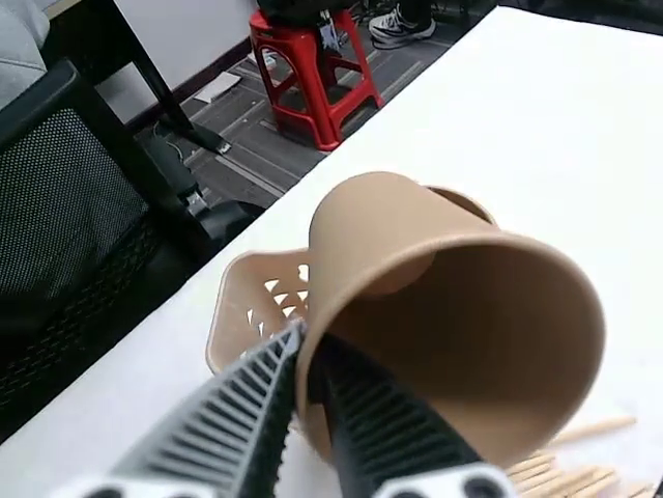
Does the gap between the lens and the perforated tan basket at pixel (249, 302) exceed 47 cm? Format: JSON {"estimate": false}
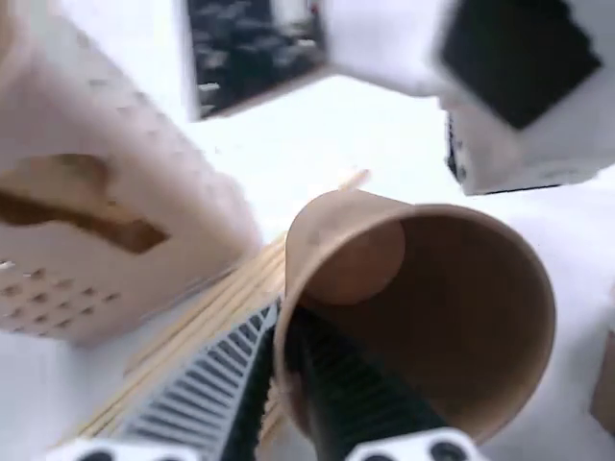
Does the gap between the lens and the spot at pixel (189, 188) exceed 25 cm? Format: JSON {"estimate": false}
